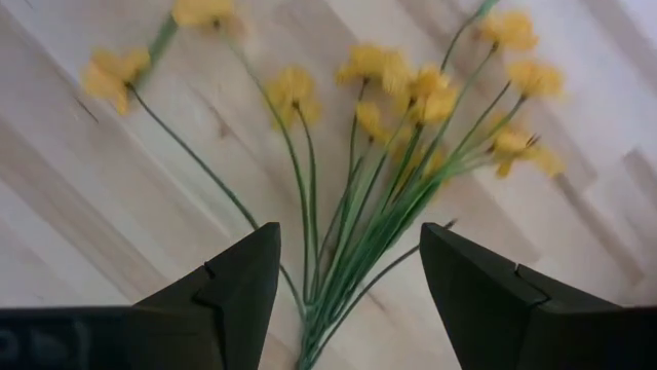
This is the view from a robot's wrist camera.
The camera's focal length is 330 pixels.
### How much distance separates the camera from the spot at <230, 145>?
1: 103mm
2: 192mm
2

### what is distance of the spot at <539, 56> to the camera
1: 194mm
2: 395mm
1

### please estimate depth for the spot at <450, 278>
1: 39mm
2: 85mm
2

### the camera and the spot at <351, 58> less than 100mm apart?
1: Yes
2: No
2

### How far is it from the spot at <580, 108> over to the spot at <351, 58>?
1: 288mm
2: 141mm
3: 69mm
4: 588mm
2

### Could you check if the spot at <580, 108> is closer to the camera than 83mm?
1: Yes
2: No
2

